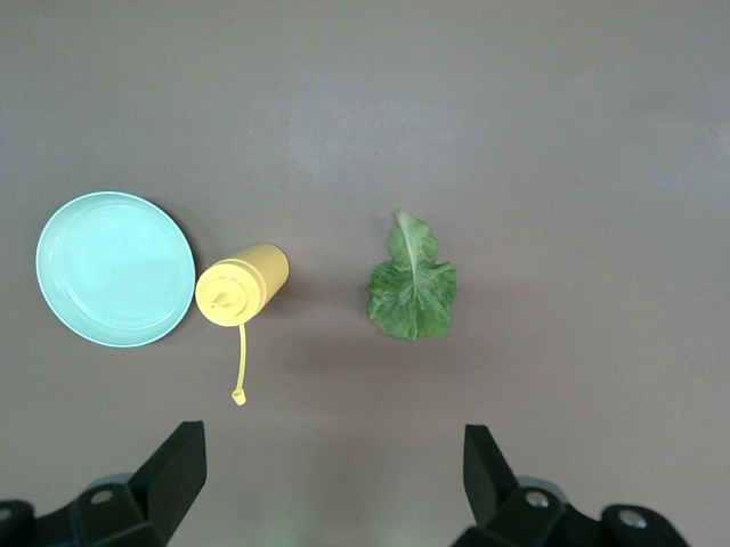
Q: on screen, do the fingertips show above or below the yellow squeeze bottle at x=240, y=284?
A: below
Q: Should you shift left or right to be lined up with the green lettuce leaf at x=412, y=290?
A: right
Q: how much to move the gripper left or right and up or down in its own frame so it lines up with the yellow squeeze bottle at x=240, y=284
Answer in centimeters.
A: left by 10.5 cm, up by 2.3 cm
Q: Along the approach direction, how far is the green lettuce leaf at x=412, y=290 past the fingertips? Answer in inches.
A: 15.8 in
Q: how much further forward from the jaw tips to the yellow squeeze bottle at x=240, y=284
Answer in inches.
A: 9.9 in
